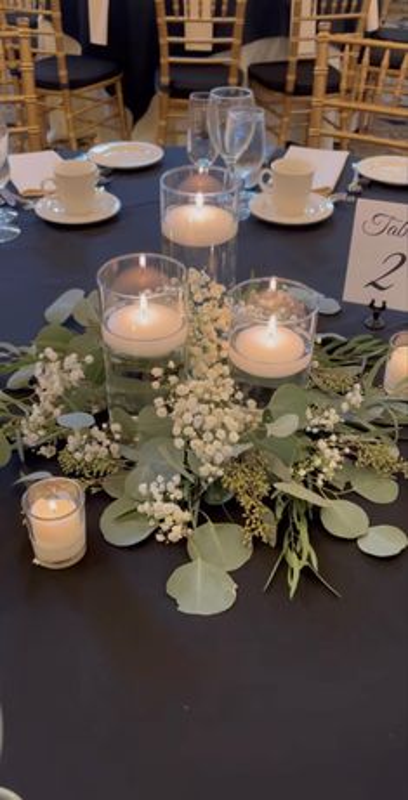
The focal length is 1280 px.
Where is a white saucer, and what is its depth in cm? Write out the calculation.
Pixel: (78, 219)
Endpoints: (35, 212), (118, 207)
Size in pixels = √((118 - 35)² + (212 - 207)²) = 83 px
Actual size ≈ 15.4 cm
Distance from the camera = focal length · actual size / size in pixels = 1280 · 15.4 / 83 = 237.5 cm
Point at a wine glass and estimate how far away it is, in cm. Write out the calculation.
Pixel: (247, 150)
Endpoints: (247, 106), (247, 217)
Size in pixels = 217 - 106 = 111 px
Actual size ≈ 20.2 cm
Distance from the camera = focal length · actual size / size in pixels = 1280 · 20.2 / 111 = 232.9 cm
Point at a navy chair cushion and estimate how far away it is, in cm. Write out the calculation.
Pixel: (278, 77)
Endpoints: (249, 72), (339, 82)
Size in pixels = √((339 - 249)² + (82 - 72)²) = 91 px
Actual size ≈ 30.3 cm
Distance from the camera = focal length · actual size / size in pixels = 1280 · 30.3 / 91 = 426.2 cm
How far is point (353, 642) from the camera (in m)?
1.563
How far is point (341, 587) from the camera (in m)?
1.616
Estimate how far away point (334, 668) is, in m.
1.539
